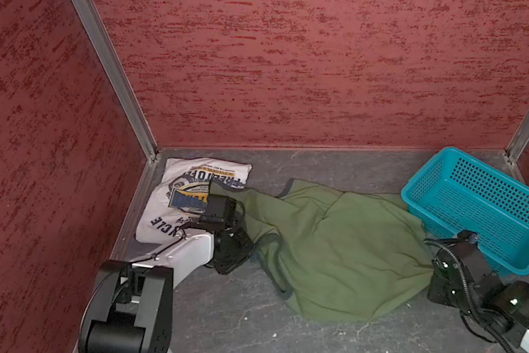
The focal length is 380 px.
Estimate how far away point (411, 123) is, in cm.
118.8
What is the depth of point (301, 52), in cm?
99.2
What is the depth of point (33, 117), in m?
0.757
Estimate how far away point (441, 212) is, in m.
1.089
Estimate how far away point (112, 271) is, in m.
0.488
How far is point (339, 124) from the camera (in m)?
1.186
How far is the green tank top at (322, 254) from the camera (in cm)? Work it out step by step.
Real size ≈ 37.3 cm
Opposite edges: (316, 186), (327, 321)
Apparent size = sqrt((327 - 316)^2 + (321 - 186)^2) = 135 px
Distance = focal length * real size / apparent size = 380 * 37.3 / 135 = 105.0 cm
